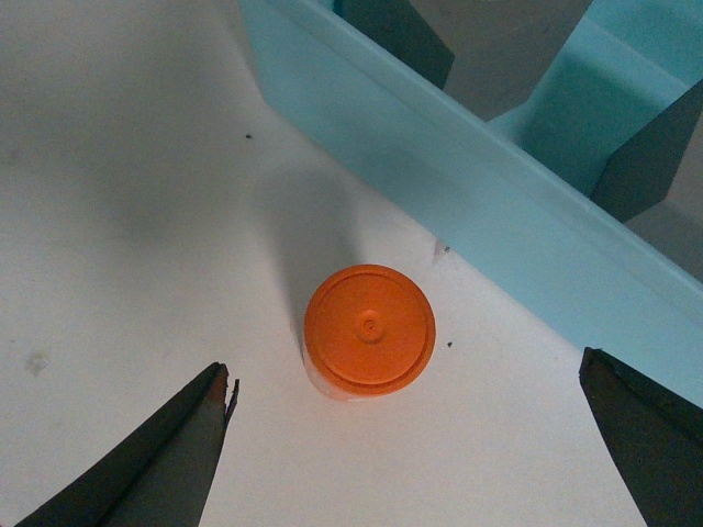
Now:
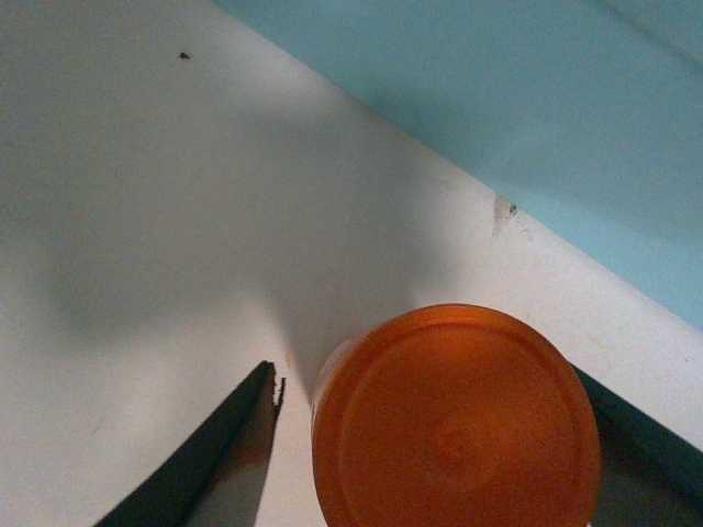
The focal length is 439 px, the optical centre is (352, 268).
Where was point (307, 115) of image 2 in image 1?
[320, 178]
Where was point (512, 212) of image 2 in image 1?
[446, 251]
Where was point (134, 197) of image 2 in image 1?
[209, 216]
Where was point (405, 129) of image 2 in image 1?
[381, 192]
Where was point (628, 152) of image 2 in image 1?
[489, 210]
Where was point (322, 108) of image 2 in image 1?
[331, 174]
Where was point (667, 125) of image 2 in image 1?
[498, 197]
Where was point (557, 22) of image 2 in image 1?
[442, 143]
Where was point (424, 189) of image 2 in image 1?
[390, 230]
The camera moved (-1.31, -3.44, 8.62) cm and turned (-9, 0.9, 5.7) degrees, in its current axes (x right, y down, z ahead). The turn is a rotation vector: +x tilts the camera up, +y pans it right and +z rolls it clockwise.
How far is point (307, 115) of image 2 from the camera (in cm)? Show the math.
In image 1: (320, 178)
Lens distortion: small
With the camera's turn undone = (320, 178) rotated by (9, -0.9, -5.7) degrees = (299, 107)
Shift in x = 299 - 307 = -8 px, too small to triangulate
Depth by eye ≈ 16.4 cm
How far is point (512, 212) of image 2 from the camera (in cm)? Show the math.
In image 1: (446, 251)
Lens distortion: small
With the camera's turn undone = (446, 251) rotated by (9, -0.9, -5.7) degrees = (435, 172)
Shift in x = 435 - 512 = -77 px
Pixels from centre = 435 - 352 = 83 px
Depth = (focal length · move right - pixels from centre · move ahead) / shift = (439 · (-1.31) - 83 · 8.62) / (-77) = (-575.09 - 715.46) / (-77) = -1290.55 / (-77) = 16.8 cm
